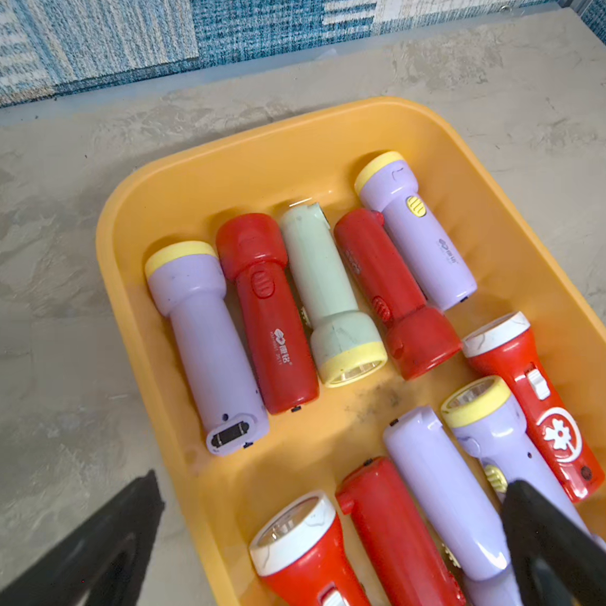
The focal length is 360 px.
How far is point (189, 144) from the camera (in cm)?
29.8
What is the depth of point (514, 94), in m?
0.394
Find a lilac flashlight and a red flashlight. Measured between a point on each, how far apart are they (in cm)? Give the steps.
Lilac flashlight: at (384, 184), depth ≈ 27.4 cm
Red flashlight: at (423, 343), depth ≈ 22.7 cm
Offset in the image plane ≈ 11.1 cm
Depth offset = 27.4 - 22.7 = 4.7 cm
Total distance = √(offset in the image plane² + depth offset²) = √(11.1² + 4.7²) = 12.1 cm
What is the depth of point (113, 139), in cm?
28.9
